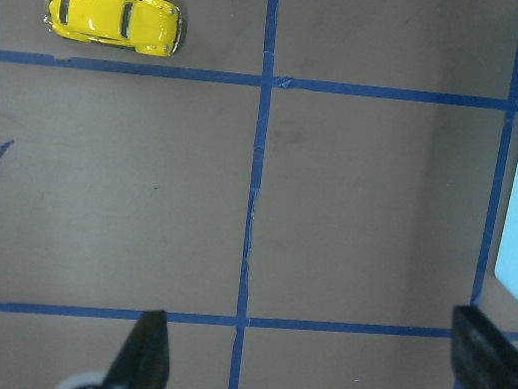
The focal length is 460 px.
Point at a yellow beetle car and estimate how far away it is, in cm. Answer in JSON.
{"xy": [83, 13], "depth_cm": 38.0}
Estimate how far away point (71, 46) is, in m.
0.42
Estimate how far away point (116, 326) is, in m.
0.46
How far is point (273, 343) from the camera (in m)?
0.48
